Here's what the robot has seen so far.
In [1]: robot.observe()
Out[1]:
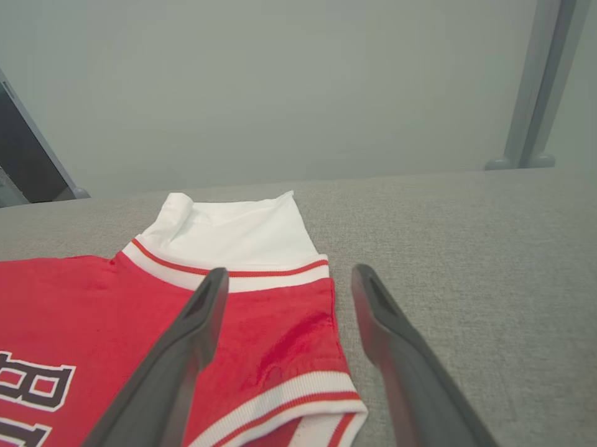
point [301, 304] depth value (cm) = 16.6
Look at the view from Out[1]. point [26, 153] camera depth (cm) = 94.5
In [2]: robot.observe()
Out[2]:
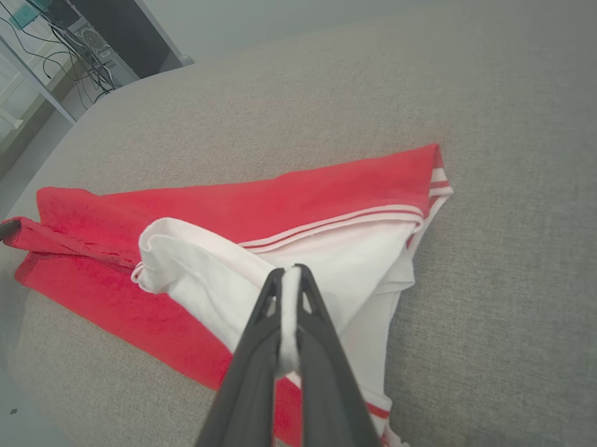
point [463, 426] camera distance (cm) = 13.0
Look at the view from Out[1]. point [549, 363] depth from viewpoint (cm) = 13.4
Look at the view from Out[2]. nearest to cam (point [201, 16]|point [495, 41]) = point [495, 41]
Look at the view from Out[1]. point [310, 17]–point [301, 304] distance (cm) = 45.6
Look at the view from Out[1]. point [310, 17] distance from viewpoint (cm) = 45.4
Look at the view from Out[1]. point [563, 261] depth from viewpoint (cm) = 18.0
